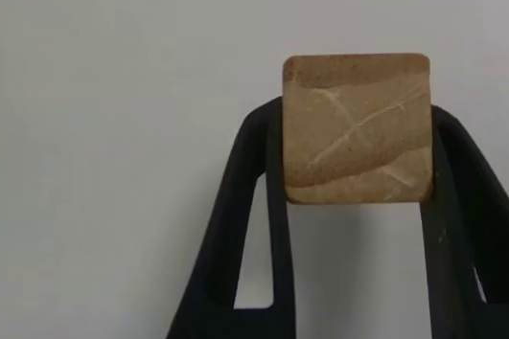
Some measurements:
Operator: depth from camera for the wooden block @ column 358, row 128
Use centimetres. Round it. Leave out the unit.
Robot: 11
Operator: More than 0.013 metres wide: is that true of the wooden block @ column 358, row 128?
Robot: Yes
